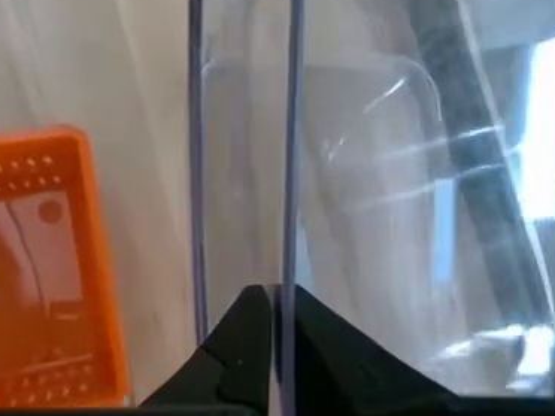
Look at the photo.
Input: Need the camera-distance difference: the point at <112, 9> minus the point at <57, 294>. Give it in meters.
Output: 0.040m
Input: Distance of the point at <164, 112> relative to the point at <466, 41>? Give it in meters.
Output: 0.210m
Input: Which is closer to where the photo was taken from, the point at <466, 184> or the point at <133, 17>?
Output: The point at <133, 17>
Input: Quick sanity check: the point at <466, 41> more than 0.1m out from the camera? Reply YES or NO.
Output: YES
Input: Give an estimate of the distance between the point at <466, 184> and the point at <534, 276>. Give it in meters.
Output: 0.076m
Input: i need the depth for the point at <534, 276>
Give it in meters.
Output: 0.329m
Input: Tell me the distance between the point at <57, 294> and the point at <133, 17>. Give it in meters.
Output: 0.163m
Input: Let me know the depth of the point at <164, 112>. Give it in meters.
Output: 0.273m
